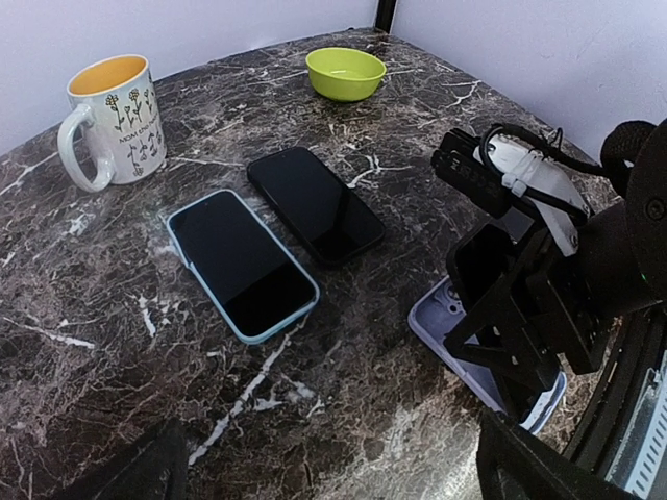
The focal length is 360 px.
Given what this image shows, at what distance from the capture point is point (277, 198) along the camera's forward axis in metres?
0.34

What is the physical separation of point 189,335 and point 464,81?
0.62 meters

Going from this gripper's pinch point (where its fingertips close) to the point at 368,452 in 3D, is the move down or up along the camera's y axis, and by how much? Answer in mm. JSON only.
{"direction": "down", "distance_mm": 86}

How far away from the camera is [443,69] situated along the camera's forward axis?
23.83 inches

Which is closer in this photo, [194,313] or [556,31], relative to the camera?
[194,313]

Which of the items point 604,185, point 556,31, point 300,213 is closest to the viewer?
point 300,213

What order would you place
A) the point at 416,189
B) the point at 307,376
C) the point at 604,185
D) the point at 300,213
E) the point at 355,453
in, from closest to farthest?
the point at 355,453 < the point at 307,376 < the point at 300,213 < the point at 416,189 < the point at 604,185

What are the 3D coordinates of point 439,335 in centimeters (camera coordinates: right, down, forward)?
(9.3, 6.9, 27.7)

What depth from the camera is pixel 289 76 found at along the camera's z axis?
1.689 ft

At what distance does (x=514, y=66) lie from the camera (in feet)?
1.94

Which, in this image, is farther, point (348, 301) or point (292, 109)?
point (292, 109)

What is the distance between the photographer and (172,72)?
53.1cm

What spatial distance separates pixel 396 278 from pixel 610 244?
194 millimetres

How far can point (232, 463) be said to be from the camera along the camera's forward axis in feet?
0.68

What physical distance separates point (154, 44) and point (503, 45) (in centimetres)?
65.8

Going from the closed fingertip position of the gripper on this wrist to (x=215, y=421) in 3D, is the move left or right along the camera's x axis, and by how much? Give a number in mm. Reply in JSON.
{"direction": "left", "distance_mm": 80}

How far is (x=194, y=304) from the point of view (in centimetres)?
27.6

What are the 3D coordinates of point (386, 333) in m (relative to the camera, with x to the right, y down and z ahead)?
(0.049, 0.066, 0.279)

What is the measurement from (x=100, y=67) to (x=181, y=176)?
6.18 inches

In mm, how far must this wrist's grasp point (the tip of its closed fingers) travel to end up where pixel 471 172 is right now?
151

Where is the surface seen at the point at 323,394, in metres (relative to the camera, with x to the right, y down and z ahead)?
(-0.001, 0.103, 0.245)

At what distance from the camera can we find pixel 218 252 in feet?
0.97

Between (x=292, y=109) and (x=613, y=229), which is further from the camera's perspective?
(x=292, y=109)

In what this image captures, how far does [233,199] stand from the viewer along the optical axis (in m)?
0.33

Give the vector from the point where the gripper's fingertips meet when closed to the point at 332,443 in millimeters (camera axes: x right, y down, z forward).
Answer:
(3, 79, 132)

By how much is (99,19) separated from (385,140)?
461 mm

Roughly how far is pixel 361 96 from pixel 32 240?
17.48 inches
